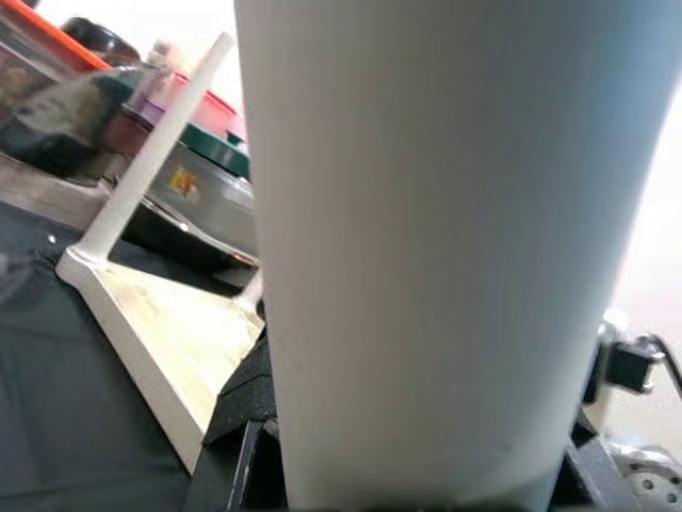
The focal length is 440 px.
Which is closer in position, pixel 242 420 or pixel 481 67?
pixel 481 67

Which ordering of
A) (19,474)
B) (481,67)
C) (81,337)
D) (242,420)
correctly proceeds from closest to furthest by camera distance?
(481,67), (242,420), (19,474), (81,337)

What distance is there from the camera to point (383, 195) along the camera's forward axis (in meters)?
0.041

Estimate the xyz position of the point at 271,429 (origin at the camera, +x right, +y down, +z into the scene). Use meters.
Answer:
(-0.011, 0.026, 0.066)

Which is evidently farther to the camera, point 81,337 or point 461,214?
point 81,337

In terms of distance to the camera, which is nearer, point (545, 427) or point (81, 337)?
point (545, 427)

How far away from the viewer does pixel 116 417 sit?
1.351 feet

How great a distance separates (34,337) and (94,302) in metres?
0.130

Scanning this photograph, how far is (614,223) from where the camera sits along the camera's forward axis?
4.3 centimetres

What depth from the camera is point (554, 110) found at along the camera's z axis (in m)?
0.037

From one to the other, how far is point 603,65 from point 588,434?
0.187ft

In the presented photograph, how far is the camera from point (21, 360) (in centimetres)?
39.7

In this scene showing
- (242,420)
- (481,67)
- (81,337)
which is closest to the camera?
(481,67)

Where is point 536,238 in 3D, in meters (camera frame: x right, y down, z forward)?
(0.018, -0.002, 0.041)

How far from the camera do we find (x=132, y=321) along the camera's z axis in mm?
538

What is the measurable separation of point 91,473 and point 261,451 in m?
0.356

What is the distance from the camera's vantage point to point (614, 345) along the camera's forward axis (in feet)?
0.792

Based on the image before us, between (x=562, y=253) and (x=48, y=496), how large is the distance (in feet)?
1.238

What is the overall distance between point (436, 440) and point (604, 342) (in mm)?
233

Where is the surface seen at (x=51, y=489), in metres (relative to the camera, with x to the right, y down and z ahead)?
(-0.205, 0.163, 0.304)

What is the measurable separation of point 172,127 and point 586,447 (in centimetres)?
64.4

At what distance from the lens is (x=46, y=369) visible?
0.409 meters

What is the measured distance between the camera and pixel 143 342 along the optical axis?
0.506 meters
